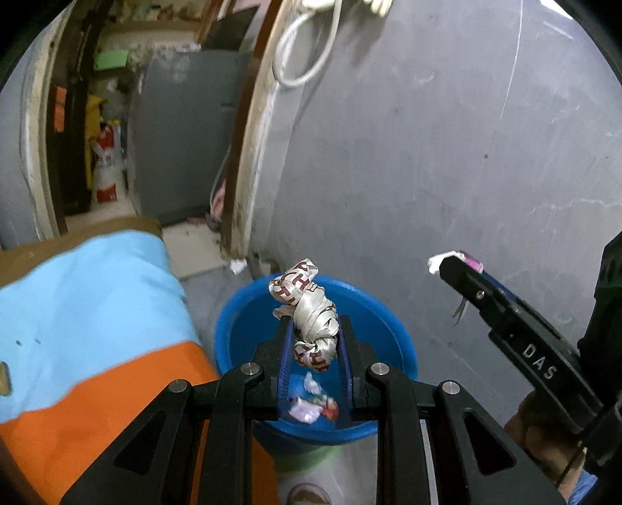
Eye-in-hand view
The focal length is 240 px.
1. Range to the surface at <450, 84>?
That's 35 cm.
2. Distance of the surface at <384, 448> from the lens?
About 4 cm from the camera.
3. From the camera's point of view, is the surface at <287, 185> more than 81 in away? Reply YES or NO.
NO
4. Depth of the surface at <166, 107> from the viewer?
67 cm from the camera.
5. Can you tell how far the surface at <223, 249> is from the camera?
102 cm, roughly.
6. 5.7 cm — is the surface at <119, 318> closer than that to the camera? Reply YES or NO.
NO
